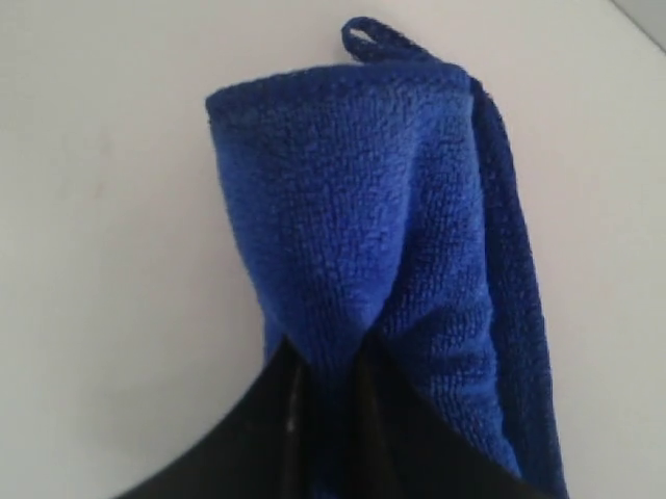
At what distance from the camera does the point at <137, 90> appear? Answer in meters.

0.155

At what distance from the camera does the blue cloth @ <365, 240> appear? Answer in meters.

0.104

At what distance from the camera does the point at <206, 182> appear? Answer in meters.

0.154

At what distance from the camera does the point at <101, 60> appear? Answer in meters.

0.155

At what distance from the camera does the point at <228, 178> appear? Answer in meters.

0.105

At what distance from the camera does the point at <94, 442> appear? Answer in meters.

0.144

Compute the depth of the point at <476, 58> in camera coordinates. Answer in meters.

0.163

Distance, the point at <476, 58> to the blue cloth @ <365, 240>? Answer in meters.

0.090

